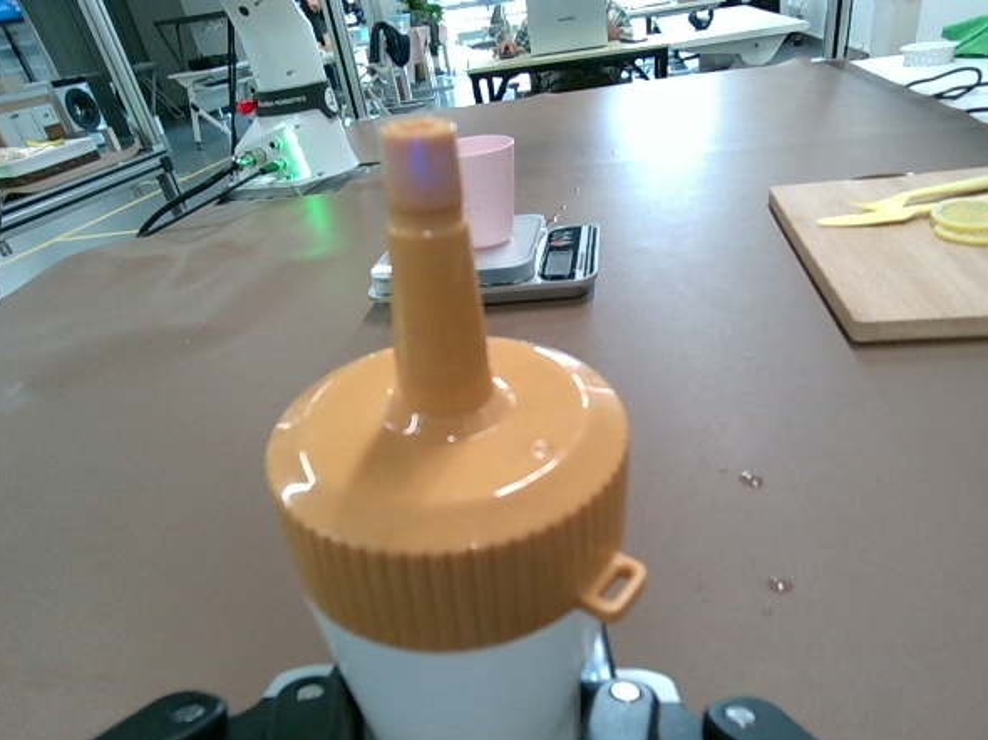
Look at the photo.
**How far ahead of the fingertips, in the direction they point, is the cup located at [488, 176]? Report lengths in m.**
0.398

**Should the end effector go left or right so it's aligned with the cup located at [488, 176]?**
left

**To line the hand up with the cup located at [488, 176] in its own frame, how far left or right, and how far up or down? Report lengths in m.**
left by 0.022, then up by 0.204

